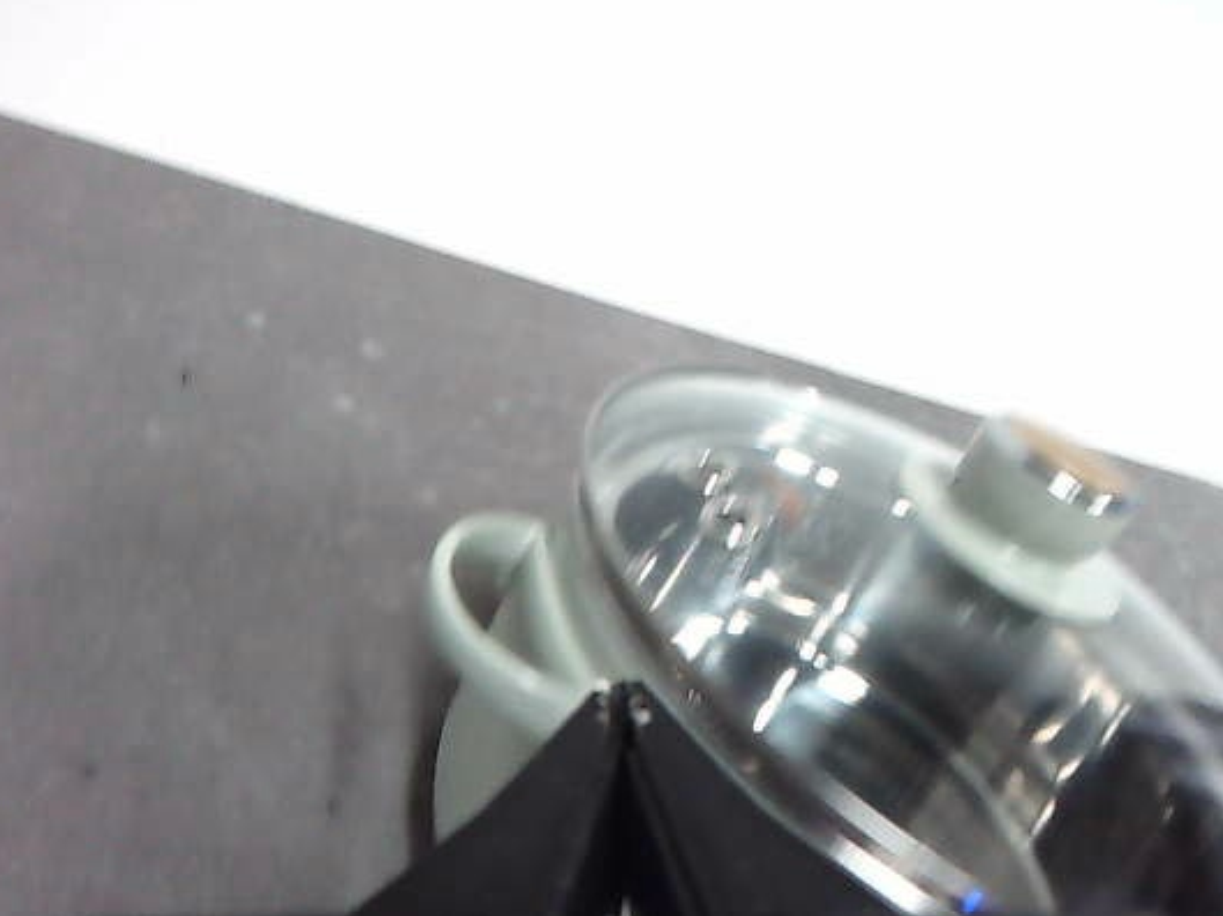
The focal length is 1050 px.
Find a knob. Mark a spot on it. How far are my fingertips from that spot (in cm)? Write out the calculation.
Where the fingertips would meet: at (620, 718), depth: about 13.3 cm
Knob: at (1032, 503), depth: about 27.3 cm
Ahead = object depth - fingertip depth = 27.3 - 13.3 = 14.0 cm
Right of the fingertips: about 10.7 cm
Down from the fingertips: about -2.8 cm
Straight-line distance = sqrt(ahead^2 + right^2 + down^2) = sqrt(14.0^2 + 10.7^2 + (-2.8)^2) = 17.8 cm
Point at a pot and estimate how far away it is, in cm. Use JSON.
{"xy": [484, 750], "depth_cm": 29.4}
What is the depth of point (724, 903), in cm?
7.9
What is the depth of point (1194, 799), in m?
0.328
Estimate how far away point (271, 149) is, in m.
0.712
